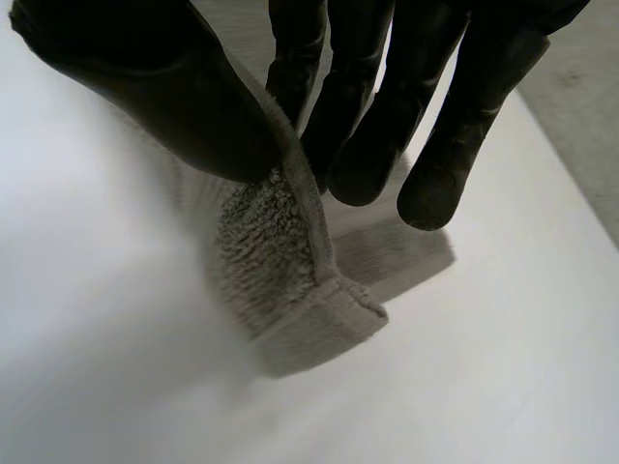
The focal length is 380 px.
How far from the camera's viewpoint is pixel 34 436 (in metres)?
0.184

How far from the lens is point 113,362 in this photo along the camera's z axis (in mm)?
207

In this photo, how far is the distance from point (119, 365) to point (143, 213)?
0.293ft

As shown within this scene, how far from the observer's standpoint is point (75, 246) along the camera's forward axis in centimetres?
21.6

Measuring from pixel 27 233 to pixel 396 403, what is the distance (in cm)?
26.9

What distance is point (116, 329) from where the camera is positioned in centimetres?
21.2

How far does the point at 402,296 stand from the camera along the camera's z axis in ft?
1.073

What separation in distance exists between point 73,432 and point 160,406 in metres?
0.041

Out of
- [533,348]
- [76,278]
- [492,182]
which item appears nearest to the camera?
[76,278]

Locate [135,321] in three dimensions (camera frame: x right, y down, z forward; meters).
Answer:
(-0.097, 0.053, 0.217)

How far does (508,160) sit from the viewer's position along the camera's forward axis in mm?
531

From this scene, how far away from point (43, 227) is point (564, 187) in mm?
686

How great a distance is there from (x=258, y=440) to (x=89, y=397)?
0.099 m

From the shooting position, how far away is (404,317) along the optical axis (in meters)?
0.319

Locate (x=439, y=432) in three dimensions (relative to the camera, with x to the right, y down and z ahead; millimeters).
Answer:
(106, 161, 299)

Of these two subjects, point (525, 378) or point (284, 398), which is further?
point (525, 378)

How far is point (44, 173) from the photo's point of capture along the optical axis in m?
0.221

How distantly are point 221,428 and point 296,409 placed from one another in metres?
0.050

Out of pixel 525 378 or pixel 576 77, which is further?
pixel 576 77

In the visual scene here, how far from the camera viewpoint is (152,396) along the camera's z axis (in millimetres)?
210

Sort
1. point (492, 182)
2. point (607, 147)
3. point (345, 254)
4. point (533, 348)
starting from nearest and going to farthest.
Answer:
point (345, 254) < point (533, 348) < point (492, 182) < point (607, 147)

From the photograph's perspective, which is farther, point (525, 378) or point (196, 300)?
point (525, 378)

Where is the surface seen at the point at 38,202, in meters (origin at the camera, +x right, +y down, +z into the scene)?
(-0.152, -0.015, 0.215)
